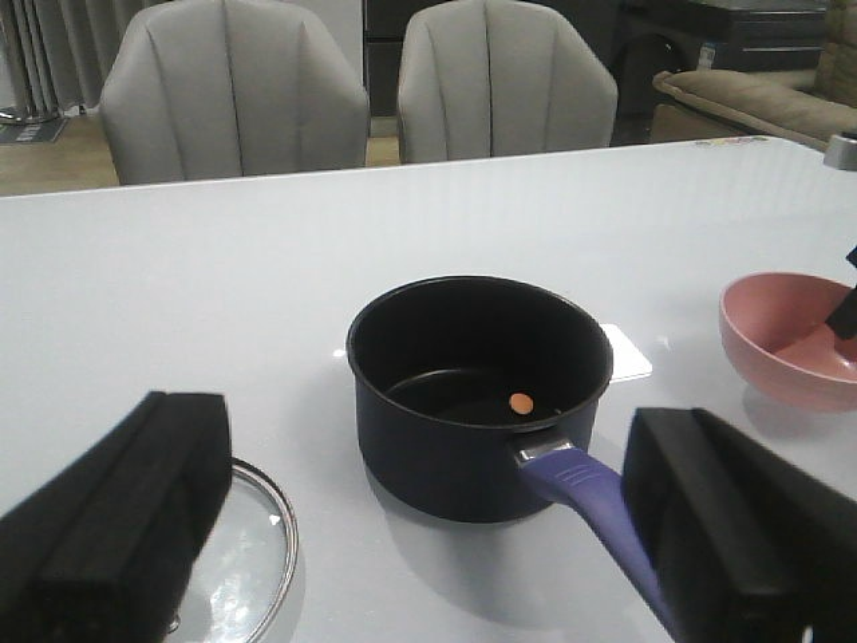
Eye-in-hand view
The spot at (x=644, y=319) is 0.0 centimeters above the table.
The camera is 32.9 centimeters above the table.
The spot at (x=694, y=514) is 26.5 centimeters above the table.
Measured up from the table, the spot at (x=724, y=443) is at 26.6 centimeters.
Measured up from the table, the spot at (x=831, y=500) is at 27.2 centimeters.
